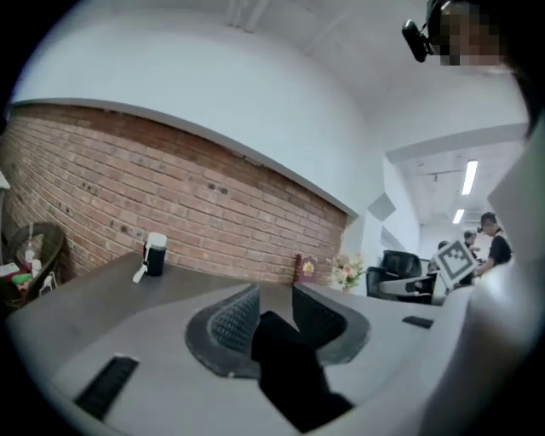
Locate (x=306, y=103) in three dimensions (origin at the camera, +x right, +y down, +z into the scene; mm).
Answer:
(252, -896, 782)

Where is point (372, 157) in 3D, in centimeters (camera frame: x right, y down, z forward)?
(96.2, -59.7, 101.1)

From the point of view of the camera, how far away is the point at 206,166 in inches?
24.70

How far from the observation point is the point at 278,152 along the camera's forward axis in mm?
669

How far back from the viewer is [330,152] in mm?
864

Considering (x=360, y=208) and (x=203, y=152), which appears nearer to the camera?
(x=203, y=152)

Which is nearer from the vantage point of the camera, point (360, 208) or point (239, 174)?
point (239, 174)

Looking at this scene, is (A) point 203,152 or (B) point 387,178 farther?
(B) point 387,178

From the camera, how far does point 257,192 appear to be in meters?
0.758

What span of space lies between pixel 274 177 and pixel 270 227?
0.326 meters

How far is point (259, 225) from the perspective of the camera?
2.491 feet

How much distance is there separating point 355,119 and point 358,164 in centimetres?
65.0

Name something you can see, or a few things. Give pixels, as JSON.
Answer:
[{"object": "black bottle", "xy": [155, 253]}, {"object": "bag", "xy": [289, 375]}]

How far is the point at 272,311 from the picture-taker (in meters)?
0.431

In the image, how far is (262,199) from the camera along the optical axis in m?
0.773

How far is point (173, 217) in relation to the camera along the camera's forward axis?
0.552m

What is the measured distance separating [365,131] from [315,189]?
4.192 ft

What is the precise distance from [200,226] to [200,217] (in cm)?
4.9
